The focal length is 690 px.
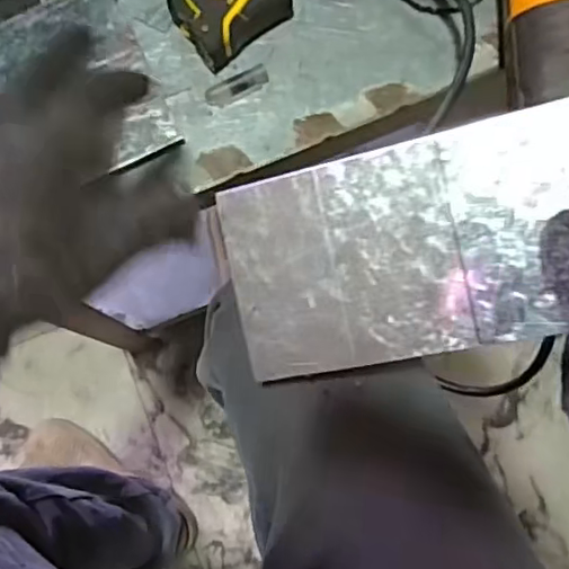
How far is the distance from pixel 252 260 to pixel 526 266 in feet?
0.417

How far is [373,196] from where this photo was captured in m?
0.328

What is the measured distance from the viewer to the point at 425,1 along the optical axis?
1.569ft

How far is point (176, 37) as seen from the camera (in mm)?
486

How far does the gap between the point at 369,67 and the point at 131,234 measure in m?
0.242

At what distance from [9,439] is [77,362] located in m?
0.149

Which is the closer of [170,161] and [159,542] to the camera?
[170,161]

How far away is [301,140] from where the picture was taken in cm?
46.7

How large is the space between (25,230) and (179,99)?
0.691ft

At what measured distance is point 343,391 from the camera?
37.3 cm

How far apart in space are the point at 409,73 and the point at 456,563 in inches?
12.26

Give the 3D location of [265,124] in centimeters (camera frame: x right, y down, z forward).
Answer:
(-1.3, -10.9, 47.0)

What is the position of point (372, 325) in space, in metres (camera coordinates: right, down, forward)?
(0.042, 0.019, 0.332)

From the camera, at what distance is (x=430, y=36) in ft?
1.576

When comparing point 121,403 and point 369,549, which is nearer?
point 369,549

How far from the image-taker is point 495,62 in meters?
0.476

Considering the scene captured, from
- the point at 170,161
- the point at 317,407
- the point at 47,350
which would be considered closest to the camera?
the point at 317,407

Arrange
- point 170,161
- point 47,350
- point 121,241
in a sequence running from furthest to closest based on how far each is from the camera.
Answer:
point 47,350, point 170,161, point 121,241

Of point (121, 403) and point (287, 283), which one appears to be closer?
point (287, 283)

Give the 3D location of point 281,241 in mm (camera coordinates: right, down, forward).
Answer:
(-2, -21, 341)

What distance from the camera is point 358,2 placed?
486 millimetres

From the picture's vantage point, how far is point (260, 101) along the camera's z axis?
0.475 meters

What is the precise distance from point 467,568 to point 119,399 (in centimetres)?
67.9
